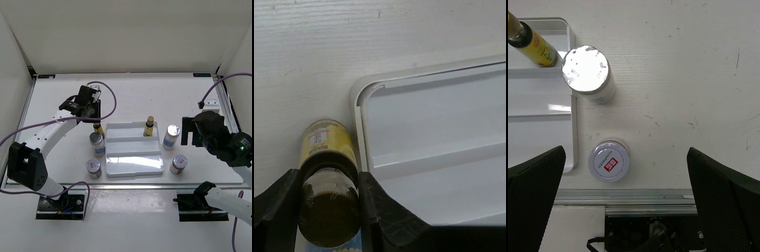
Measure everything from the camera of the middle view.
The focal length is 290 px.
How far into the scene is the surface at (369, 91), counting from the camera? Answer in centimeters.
approx. 22.6 cm
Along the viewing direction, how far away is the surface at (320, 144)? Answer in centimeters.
approx. 17.5 cm
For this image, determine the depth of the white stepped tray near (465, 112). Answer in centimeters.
approx. 29.5 cm
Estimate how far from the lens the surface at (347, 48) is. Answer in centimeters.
approx. 26.1 cm
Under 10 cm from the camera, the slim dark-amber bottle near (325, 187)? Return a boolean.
false
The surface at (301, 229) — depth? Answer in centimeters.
approx. 12.3 cm
